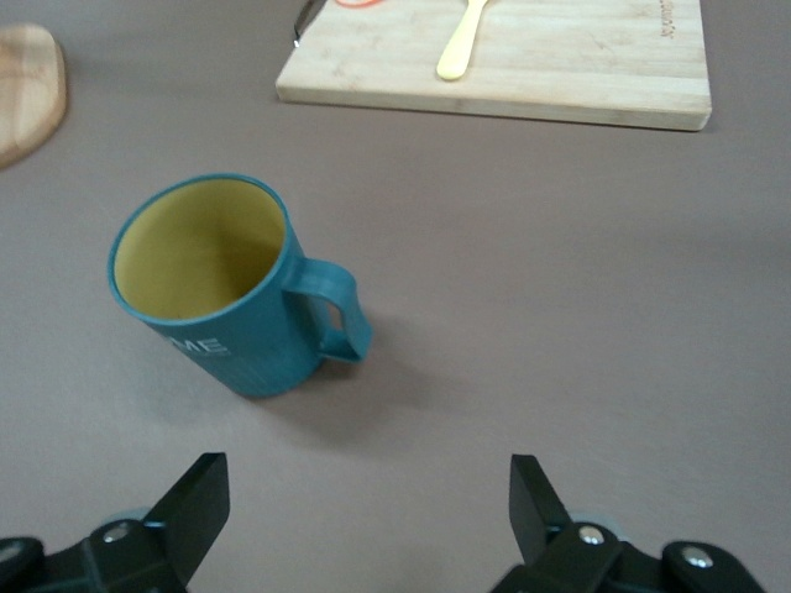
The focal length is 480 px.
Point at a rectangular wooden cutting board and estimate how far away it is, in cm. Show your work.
Location: (616, 62)
Edges: (286, 65), (706, 65)
Apparent span = 706 - 286 = 420 px
Physical span ≈ 32.8 cm
Distance from the camera = focal length · physical span / apparent span = 480 · 32.8 / 420 = 37.5 cm
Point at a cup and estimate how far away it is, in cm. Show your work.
Location: (210, 266)
Edges: (151, 198), (312, 372)
Apparent span = √((312 - 151)² + (372 - 198)²) = 237 px
Physical span ≈ 12.1 cm
Distance from the camera = focal length · physical span / apparent span = 480 · 12.1 / 237 = 24.5 cm
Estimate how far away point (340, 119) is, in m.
0.39
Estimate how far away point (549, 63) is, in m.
0.37
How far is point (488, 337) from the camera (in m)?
0.28
